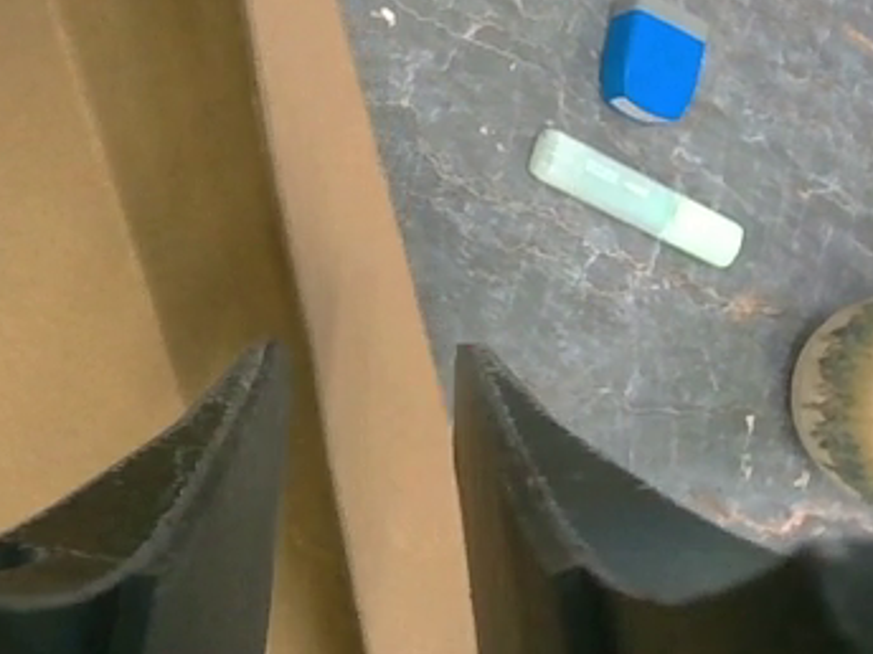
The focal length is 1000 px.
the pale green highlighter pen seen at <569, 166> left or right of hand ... right
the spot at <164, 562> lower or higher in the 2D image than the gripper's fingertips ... lower
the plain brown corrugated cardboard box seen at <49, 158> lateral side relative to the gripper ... left
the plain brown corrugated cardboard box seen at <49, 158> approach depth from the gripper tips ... 3.6 centimeters
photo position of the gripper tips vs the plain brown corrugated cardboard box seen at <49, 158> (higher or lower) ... lower
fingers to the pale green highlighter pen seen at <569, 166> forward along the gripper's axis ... 21.9 centimeters
